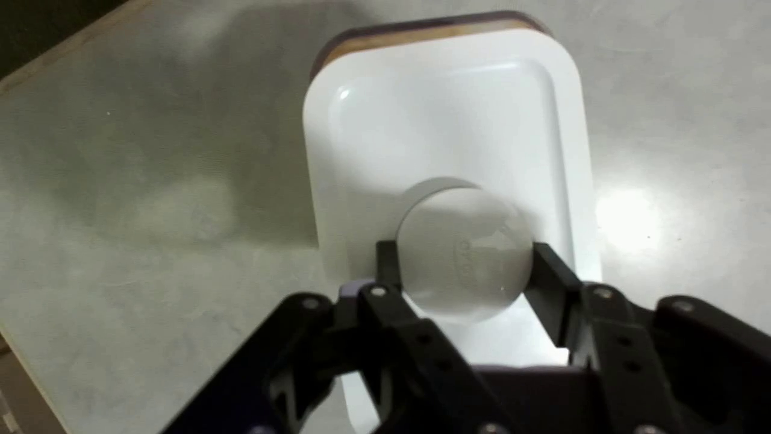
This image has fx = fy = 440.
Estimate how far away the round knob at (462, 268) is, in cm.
17.5
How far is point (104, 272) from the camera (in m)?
0.391
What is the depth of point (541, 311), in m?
0.154
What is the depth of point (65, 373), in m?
0.422
